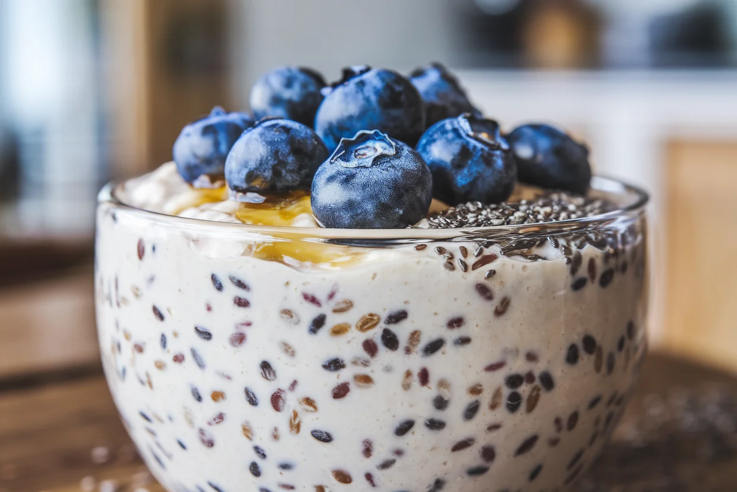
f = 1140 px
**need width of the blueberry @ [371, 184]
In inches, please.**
about 0.7 in

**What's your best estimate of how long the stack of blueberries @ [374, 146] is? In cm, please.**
about 6.4 cm

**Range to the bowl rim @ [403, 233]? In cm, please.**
about 16.0 cm

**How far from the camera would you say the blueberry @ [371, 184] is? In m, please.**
about 0.164 m

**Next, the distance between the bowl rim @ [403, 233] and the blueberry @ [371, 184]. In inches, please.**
about 0.4 in

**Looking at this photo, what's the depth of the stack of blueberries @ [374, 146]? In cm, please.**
about 16.7 cm

